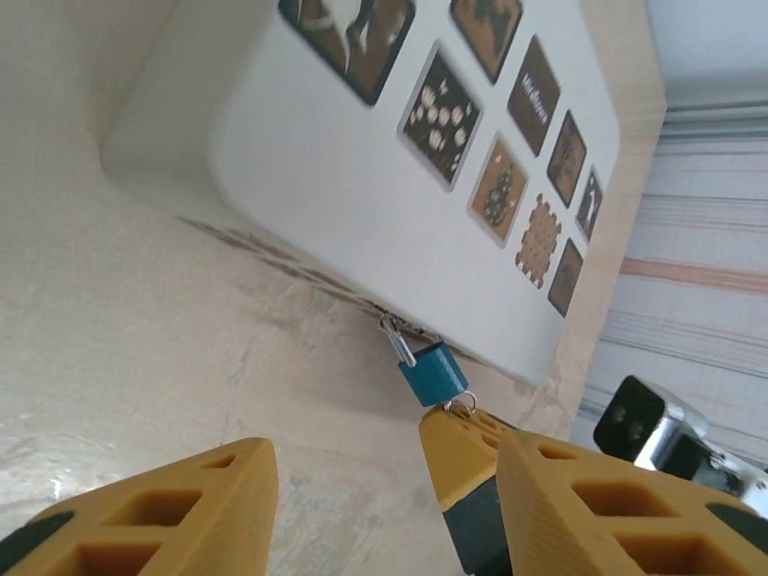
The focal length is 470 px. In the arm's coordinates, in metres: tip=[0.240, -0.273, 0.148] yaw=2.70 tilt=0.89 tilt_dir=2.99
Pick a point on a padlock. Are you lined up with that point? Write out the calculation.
Padlock: pixel (436, 378)
Spot straight below the gripper: (116, 321)
Offset right in the picture ≈ 0.105 m
Offset up in the picture ≈ -0.037 m
Picture right, in the arm's axes = (cos(yaw), sin(yaw)) = (cos(2.70), sin(2.70)) = (-0.904, 0.427)
Picture up, in the arm's axes = (-sin(yaw), cos(yaw)) = (-0.427, -0.904)
Move = offset right × picture right + offset up × picture up = 0.105 × (-0.904, 0.427) + (-0.037) × (-0.427, -0.904) = (-0.079, 0.078) m
New position = tip + move = (0.240, -0.273) + (-0.079, 0.078) = (0.161, -0.195) m
Distance to move = √((-0.079)² + 0.078²) = 0.111 m
Lined up (within 0.02 m)? 0.111 ≥ 0.02, so no
